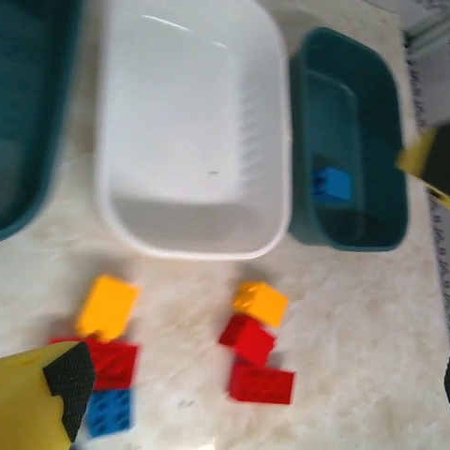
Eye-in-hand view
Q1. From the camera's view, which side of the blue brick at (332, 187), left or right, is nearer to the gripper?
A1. left

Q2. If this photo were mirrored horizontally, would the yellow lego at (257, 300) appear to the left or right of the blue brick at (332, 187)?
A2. right

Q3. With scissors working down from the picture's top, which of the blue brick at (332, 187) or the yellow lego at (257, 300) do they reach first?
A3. the blue brick

